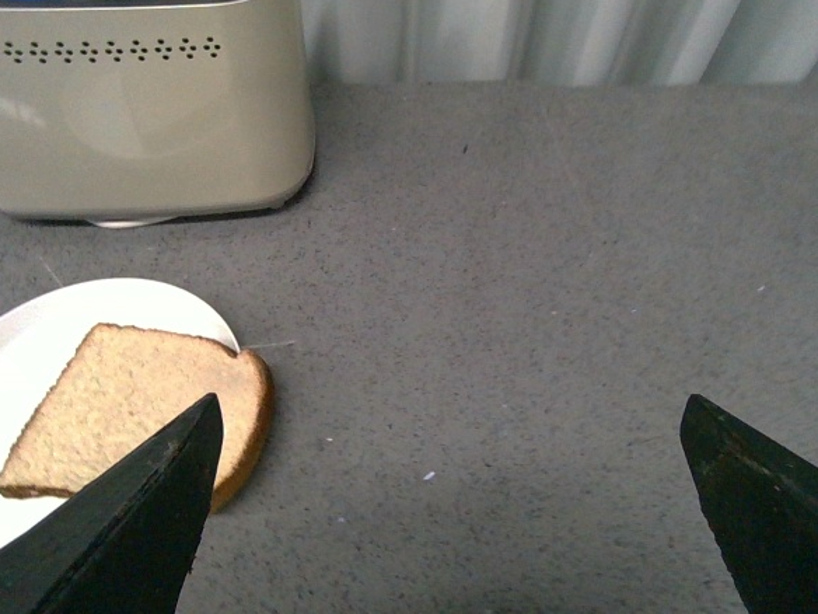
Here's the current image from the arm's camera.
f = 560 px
Along the camera's viewing axis, the bread is 0.324 m out.
The estimated depth of the toaster from the camera is 0.320 m.
To line up with the toaster, the gripper must shift left.
With the gripper as reference, the bread sits to the left.
In the eye-in-hand camera, the up/down gap between the gripper's aim and the toaster is 0.013 m up.
